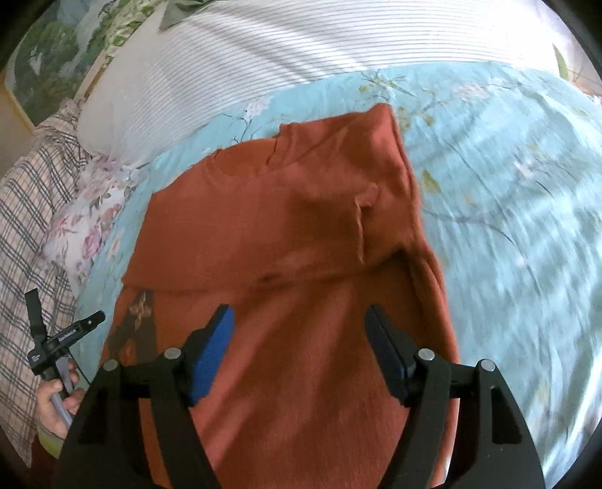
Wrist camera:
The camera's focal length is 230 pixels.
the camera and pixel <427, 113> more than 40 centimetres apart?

No

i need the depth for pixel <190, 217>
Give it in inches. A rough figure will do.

About 12 inches

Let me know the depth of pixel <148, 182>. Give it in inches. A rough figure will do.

About 19 inches

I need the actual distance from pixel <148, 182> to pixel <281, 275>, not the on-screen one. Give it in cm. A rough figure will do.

About 50 centimetres

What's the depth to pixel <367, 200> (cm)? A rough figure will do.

About 19 centimetres

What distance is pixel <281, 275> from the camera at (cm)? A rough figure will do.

About 20 centimetres

